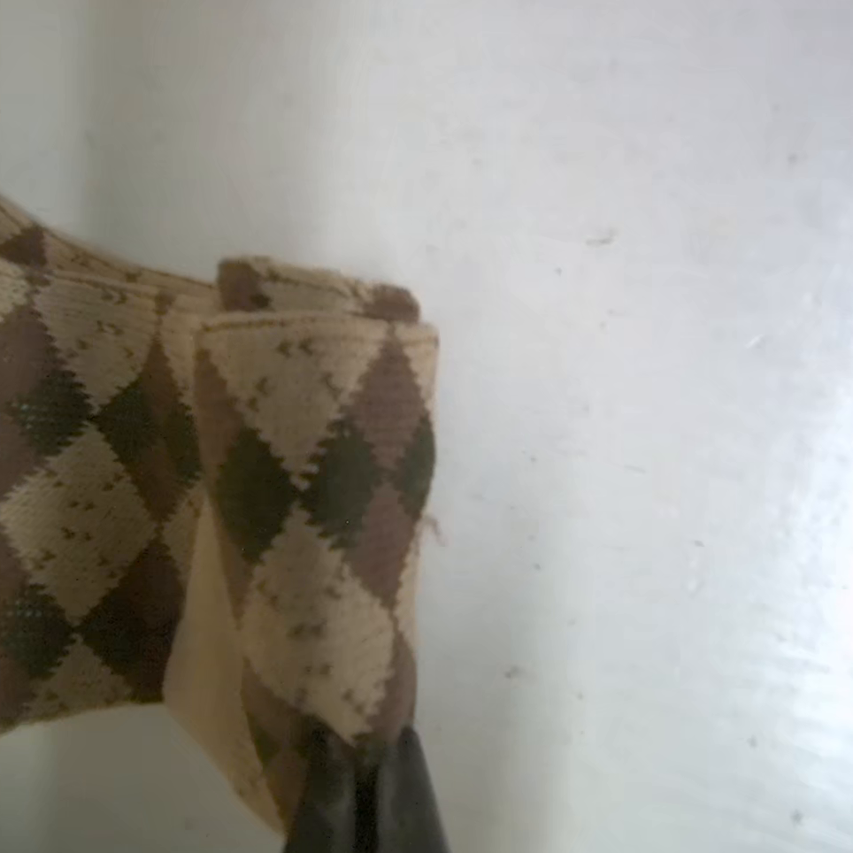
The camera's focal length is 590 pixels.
In my own camera frame, to point at the beige argyle sock at pixel [71, 448] I have to go up.
From the viewpoint of this photo, the beige argyle sock at pixel [71, 448] is 11.0 centimetres away.
The left/right displacement of the beige argyle sock at pixel [71, 448] relative to the tool tip is 5.4 centimetres to the left.
